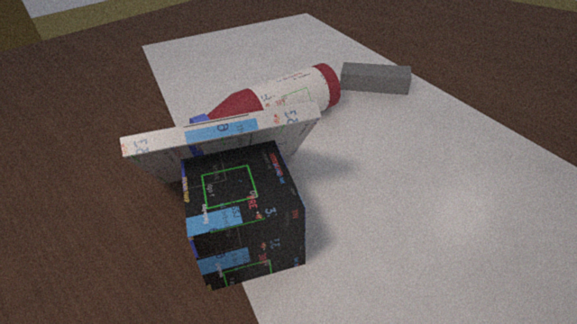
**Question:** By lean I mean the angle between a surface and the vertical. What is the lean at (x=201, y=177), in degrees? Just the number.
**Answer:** 90

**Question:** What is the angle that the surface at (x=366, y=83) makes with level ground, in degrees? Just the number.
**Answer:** 90

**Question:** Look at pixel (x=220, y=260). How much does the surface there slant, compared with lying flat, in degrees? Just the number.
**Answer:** 90

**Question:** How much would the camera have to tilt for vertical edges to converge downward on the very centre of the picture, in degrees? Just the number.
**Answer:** 49

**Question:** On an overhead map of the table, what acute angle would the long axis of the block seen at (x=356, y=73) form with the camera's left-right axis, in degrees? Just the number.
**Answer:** 13

